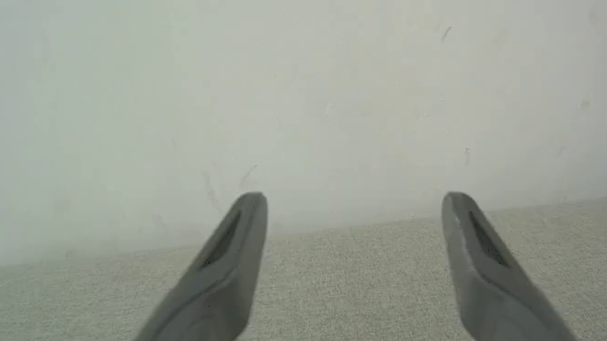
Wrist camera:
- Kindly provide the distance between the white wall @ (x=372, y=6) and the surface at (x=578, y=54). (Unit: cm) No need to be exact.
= 21
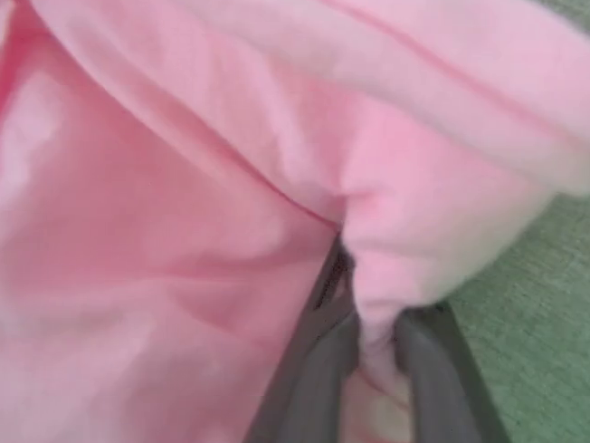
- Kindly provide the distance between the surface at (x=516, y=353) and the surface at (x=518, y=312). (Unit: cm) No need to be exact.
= 1
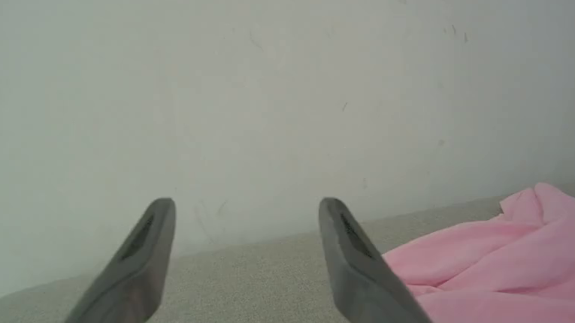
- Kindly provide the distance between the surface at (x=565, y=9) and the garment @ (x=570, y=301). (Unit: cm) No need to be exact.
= 45
